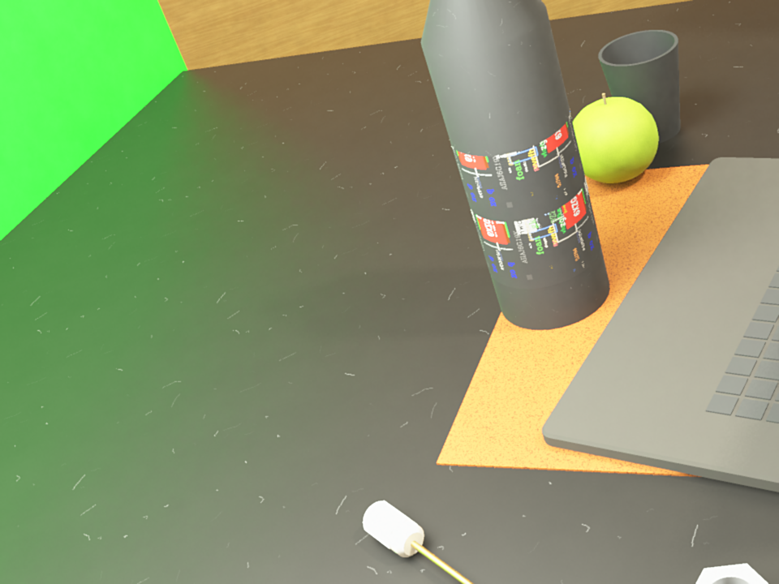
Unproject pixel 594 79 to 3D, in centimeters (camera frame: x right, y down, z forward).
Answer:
(22.0, -22.9, 116.1)

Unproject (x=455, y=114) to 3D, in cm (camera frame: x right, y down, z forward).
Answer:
(4.5, -12.2, 74.2)

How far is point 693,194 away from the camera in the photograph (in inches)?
35.33

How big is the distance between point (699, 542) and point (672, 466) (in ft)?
0.187

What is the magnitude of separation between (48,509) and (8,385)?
0.210 m

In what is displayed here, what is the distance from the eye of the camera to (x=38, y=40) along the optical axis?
1345 mm

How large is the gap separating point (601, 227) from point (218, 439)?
1.197 ft

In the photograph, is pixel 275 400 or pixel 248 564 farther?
pixel 275 400

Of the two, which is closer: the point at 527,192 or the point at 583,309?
the point at 527,192

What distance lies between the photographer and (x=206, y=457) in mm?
827

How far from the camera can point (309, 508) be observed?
0.746 meters

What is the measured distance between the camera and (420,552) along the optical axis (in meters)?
0.666

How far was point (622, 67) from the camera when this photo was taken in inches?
37.91

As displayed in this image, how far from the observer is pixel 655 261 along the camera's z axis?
2.745 ft

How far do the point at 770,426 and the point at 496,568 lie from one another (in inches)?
7.45

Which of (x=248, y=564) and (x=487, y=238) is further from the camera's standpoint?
(x=487, y=238)

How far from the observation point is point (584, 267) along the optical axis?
0.805 meters
